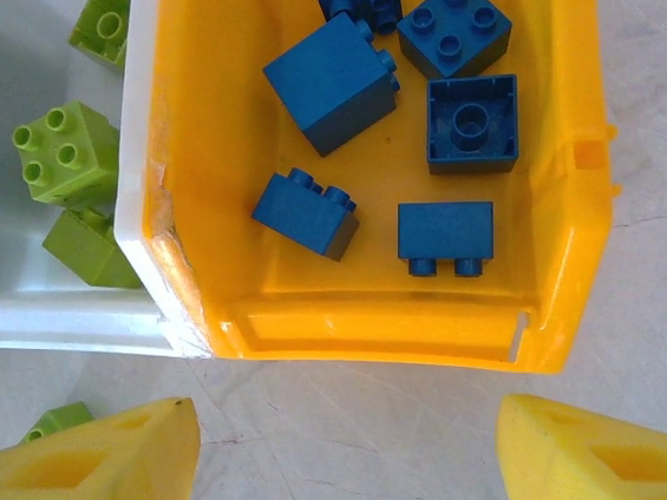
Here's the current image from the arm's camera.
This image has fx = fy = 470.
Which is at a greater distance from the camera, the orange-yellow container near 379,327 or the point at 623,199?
The point at 623,199
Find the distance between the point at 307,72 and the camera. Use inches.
6.8 inches
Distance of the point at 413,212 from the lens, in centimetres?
15.9 centimetres
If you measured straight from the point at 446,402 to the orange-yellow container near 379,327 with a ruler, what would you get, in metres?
0.055 metres
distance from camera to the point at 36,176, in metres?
0.184 metres
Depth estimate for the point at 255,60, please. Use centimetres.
18.4 centimetres
